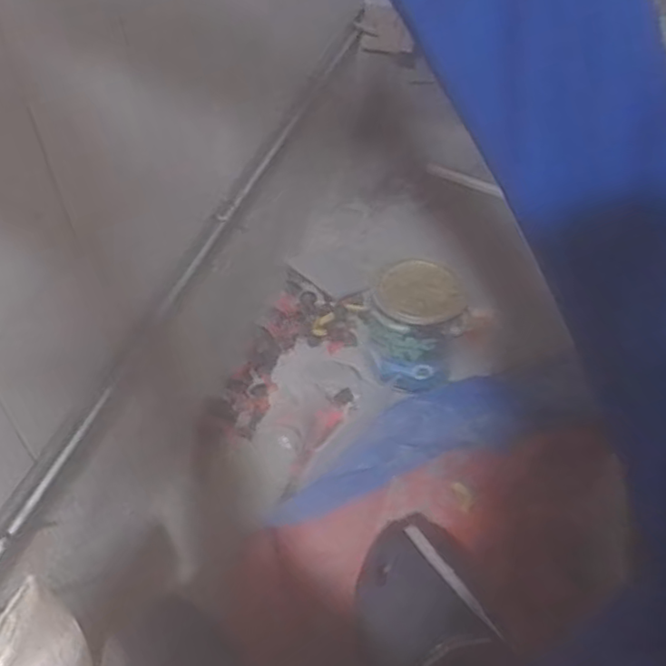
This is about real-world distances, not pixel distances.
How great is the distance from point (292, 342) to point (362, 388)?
17.4 cm

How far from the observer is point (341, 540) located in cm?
101.4

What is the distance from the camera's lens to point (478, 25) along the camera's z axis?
238 mm

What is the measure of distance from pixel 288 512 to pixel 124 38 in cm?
68.8

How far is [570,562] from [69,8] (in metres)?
0.87

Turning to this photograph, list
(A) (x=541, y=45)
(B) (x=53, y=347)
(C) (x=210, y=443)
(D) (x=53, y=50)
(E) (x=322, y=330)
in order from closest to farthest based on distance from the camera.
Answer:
(A) (x=541, y=45) → (D) (x=53, y=50) → (B) (x=53, y=347) → (C) (x=210, y=443) → (E) (x=322, y=330)

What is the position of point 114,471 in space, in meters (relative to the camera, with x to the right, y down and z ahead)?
(-0.275, 0.174, 0.851)

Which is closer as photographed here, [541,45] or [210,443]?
[541,45]

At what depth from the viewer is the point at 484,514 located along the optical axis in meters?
1.03

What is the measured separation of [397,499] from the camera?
1.07 m

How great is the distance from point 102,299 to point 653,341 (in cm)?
57.7

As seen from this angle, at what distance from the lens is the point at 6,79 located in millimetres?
510

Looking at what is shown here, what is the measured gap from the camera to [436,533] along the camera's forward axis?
1.03 meters

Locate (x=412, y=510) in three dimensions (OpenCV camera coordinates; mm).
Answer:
(125, 279, 1060)

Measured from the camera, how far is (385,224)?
1.70 metres

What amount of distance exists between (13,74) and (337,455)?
0.73 metres

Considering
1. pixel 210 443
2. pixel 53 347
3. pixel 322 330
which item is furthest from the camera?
pixel 322 330

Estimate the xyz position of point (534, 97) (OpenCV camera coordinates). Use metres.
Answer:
(0.077, -0.089, 0.256)

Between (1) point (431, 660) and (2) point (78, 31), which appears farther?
(1) point (431, 660)

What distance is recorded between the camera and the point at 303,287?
1.37 metres

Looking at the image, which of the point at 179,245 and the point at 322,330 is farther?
the point at 322,330

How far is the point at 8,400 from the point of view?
59.3 centimetres

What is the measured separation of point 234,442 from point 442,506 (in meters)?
0.35
